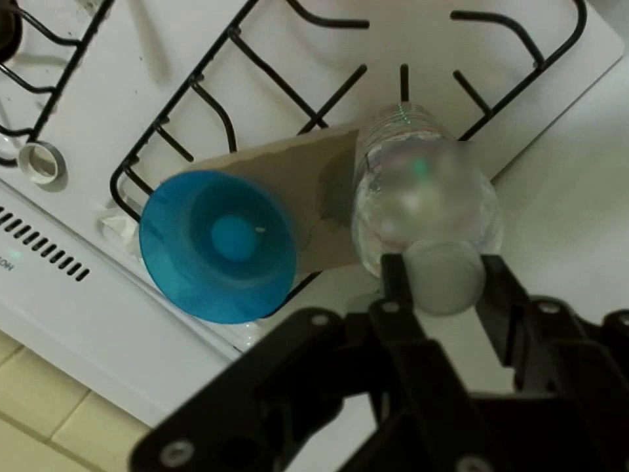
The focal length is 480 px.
> Tell me which of the spot at 447,250 and the spot at 53,417 sits nearer to the lens.
spot at 447,250
> Tell me which of the spot at 148,405 and the spot at 219,159 sits nearer to the lens.
spot at 219,159
> Tell me which of the spot at 84,385 and the spot at 376,78 sits nearer to the lens.
spot at 376,78
> Depth reading at the spot at 566,340? Measure in cm.
10.1
> The spot at 219,159 to the spot at 566,340, how far? Measure in cm.
35.2
